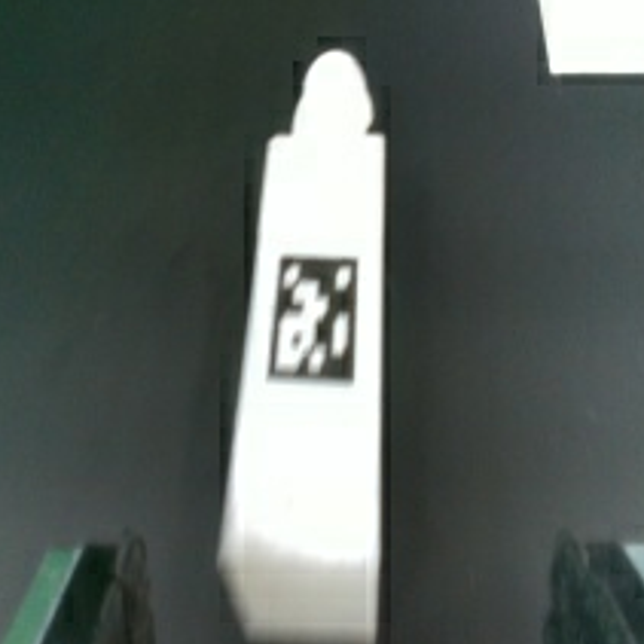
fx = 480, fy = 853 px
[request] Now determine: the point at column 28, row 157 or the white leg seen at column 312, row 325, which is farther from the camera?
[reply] the point at column 28, row 157
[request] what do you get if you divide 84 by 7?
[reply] 84 divided by 7 is 12.
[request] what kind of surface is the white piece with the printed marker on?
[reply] a plain, dark surface
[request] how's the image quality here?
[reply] it's blurry and low-res, and the white parts look overexposed.
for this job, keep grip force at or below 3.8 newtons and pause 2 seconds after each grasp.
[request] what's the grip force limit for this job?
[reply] 3.8 newtons
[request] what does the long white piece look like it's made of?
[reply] probably white plastic
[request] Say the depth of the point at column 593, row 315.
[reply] 5.4 inches
